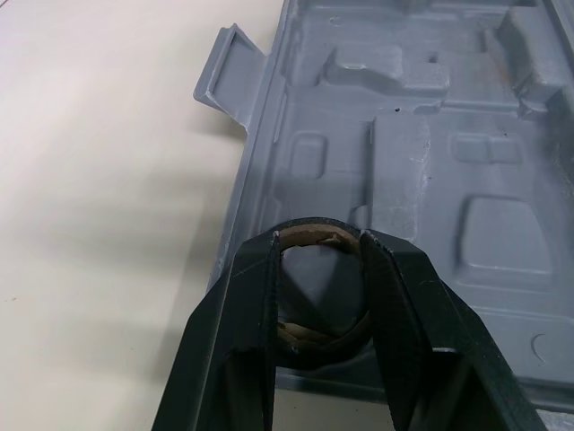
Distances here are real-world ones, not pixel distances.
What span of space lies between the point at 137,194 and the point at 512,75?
6.11 inches

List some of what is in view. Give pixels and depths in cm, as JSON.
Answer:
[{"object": "tape roll", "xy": [317, 240], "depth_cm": 10.8}]

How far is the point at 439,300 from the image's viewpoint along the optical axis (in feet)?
0.212

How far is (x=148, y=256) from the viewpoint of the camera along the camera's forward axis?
120 mm

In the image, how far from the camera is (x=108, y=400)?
0.097 metres

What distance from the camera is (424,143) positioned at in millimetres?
124

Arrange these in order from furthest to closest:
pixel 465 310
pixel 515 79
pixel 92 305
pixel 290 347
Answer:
pixel 515 79
pixel 92 305
pixel 290 347
pixel 465 310

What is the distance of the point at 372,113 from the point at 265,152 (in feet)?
0.149

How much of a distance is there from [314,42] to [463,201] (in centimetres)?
9.8

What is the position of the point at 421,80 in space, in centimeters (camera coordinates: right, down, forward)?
(5.3, -5.4, 13.9)

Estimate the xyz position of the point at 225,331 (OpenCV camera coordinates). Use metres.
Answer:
(-0.011, 0.020, 0.061)

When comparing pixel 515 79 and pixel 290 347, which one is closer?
pixel 290 347

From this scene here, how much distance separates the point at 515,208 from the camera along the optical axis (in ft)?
0.367

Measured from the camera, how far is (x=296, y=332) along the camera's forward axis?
0.092 metres

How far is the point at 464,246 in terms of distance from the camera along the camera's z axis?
10.7cm

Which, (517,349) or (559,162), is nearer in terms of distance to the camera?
(517,349)

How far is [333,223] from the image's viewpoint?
0.355 feet

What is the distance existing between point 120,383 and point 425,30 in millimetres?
186
